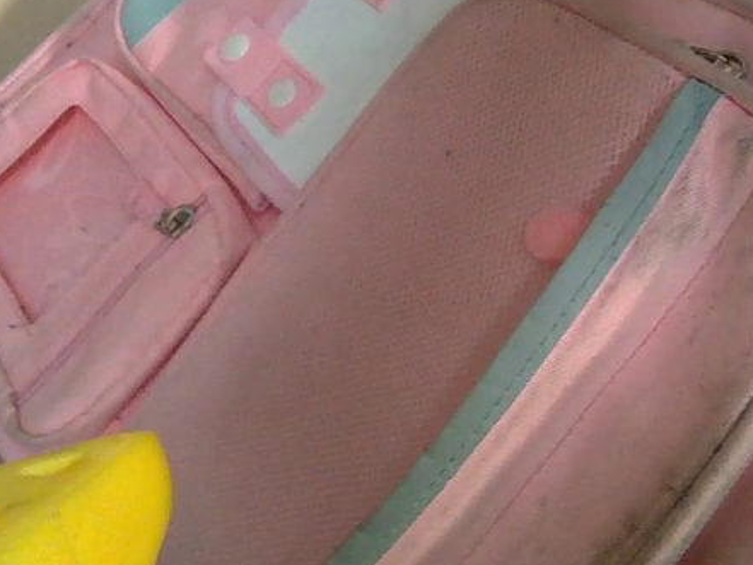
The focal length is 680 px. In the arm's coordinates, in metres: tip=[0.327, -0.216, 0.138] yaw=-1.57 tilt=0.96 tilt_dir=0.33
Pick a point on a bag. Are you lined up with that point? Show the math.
Bag: pixel (480, 255)
Where the gripper would land if lowered straight down: (595, 492)
Offset right in the picture: about -0.030 m
Offset up in the picture: about 0.062 m
Picture right, in the arm's axes = (cos(yaw), sin(yaw)) = (cos(-1.57), sin(-1.57)) = (0.001, -1.000)
Picture up, in the arm's axes = (-sin(yaw), cos(yaw)) = (1.000, 0.001)
Move = offset right * picture right + offset up * picture up = -0.030 * (0.001, -1.000) + 0.062 * (1.000, 0.001) = (0.062, 0.030) m
Target = tip + move = (0.327, -0.216) + (0.062, 0.030) = (0.389, -0.186) m
Distance to move = sqrt(0.062^2 + 0.030^2) = 0.069 m
Lined up (within 0.02 m)? 0.069 >= 0.02, so no
